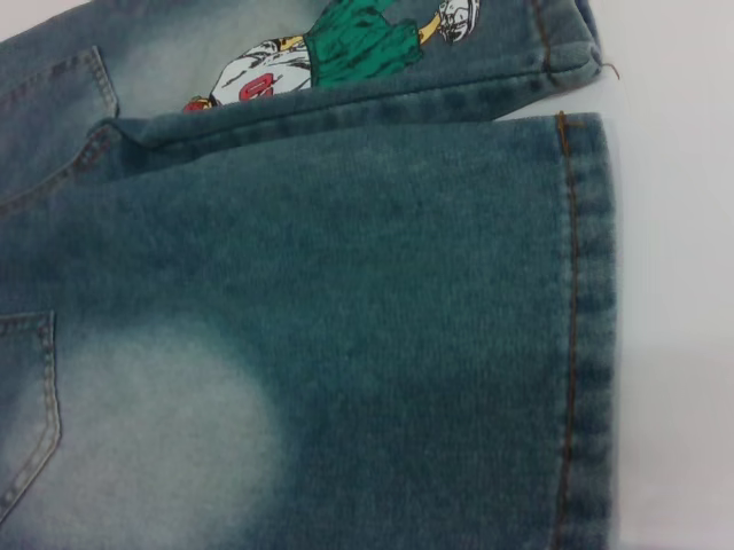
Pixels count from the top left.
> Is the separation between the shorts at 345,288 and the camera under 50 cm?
yes
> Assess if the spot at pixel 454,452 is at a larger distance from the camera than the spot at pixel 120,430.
no
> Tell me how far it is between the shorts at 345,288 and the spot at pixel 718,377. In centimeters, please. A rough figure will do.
11 cm
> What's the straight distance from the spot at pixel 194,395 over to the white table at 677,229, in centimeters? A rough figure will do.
16 cm
